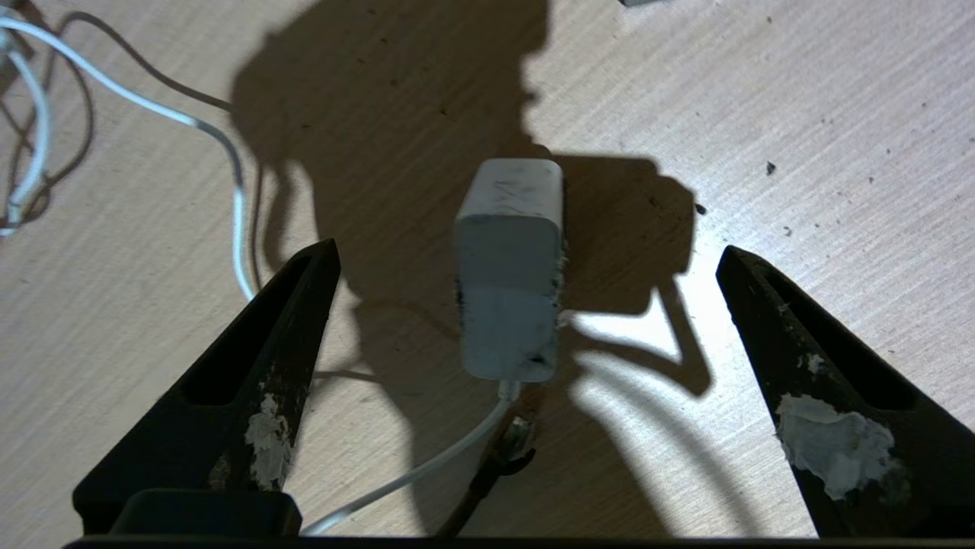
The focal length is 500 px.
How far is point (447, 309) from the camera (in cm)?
18.7
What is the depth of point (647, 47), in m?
0.158
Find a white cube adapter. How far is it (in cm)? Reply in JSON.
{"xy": [509, 248], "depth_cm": 12.1}
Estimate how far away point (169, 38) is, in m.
0.180
